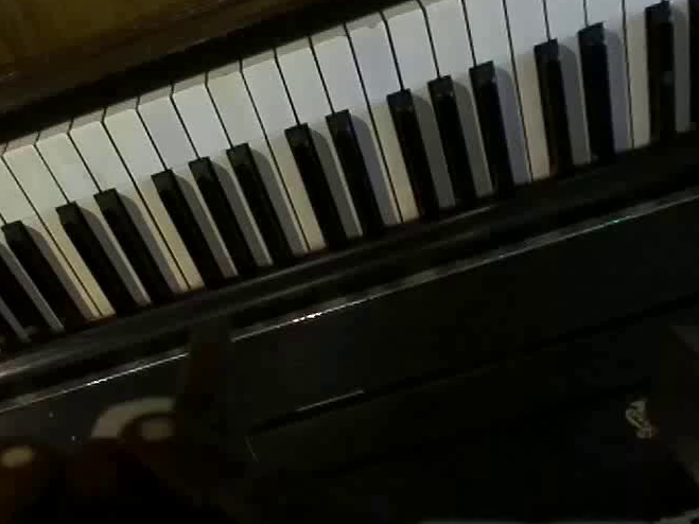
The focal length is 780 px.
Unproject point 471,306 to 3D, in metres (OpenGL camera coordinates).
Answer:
(0.081, -0.030, -0.530)

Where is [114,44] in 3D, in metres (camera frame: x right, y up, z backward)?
(-0.160, 0.148, -0.518)

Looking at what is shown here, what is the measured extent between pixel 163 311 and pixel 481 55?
0.283 m

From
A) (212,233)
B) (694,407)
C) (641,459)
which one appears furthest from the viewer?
(212,233)

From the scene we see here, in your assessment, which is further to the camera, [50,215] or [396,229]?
[396,229]

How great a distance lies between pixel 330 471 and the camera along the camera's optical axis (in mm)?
500

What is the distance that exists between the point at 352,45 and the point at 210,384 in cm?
38.6

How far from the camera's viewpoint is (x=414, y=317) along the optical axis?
535 millimetres

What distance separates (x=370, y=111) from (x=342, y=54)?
0.144 feet

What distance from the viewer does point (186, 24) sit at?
0.509 metres

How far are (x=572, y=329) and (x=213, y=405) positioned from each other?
41.5 cm

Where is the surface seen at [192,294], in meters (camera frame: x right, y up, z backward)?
(-0.117, -0.024, -0.569)

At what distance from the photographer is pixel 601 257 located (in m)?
0.526

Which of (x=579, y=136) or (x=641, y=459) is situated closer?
(x=641, y=459)

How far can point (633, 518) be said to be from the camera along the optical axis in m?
0.450

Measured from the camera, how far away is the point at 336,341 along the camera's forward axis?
0.539 meters

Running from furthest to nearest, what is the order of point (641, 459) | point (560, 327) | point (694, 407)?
point (560, 327)
point (641, 459)
point (694, 407)

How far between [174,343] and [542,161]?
29.1 cm

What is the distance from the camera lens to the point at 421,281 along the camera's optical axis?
0.547 m

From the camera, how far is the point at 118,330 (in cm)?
56.6

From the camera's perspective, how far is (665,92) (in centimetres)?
52.5

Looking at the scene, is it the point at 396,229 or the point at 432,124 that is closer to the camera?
the point at 432,124

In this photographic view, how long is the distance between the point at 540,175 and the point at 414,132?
0.101 m
